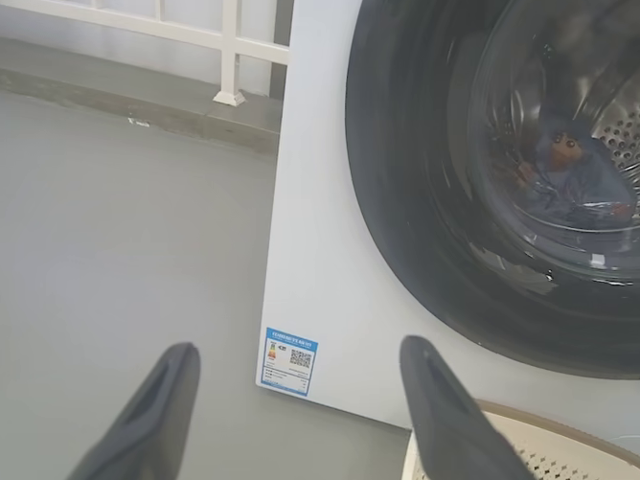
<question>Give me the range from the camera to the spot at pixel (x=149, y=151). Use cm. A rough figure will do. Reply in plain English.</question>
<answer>Maybe 123 centimetres.</answer>
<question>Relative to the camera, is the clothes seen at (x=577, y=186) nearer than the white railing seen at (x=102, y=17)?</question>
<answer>yes</answer>
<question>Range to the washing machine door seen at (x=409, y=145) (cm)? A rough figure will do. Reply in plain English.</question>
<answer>It's roughly 39 centimetres from the lens.</answer>
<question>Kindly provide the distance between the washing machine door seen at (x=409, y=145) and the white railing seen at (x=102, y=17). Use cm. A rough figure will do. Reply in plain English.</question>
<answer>Estimated: 125 centimetres.</answer>
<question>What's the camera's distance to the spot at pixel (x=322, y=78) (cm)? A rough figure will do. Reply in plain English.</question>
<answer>About 41 centimetres from the camera.</answer>
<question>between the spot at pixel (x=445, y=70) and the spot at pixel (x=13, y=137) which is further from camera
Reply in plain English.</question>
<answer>The spot at pixel (x=13, y=137) is more distant.</answer>
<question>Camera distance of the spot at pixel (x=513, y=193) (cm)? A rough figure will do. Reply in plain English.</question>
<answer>About 44 centimetres.</answer>
